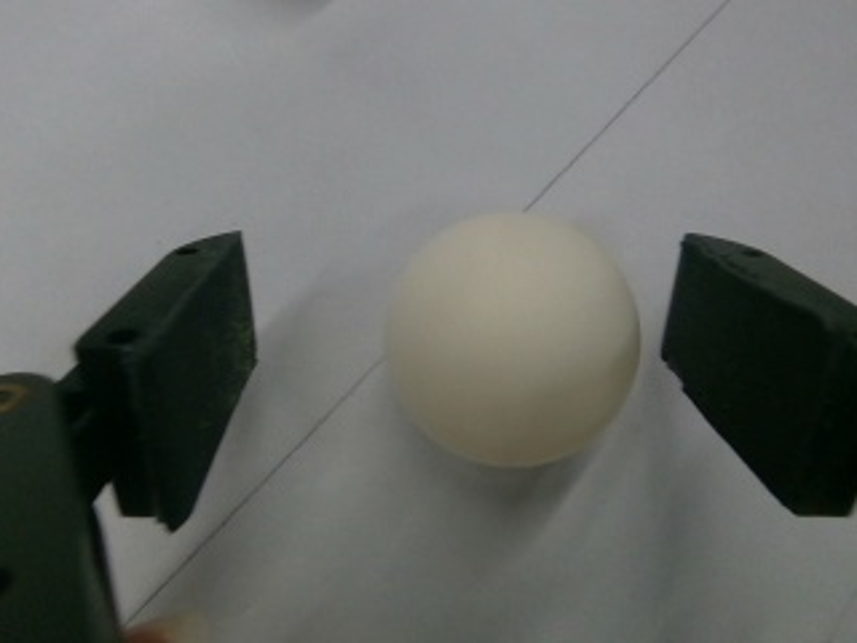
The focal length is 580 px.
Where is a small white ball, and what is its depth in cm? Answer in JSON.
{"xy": [512, 338], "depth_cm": 7.6}
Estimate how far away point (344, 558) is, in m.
0.099
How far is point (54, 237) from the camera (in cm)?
11.4
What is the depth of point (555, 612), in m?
0.099
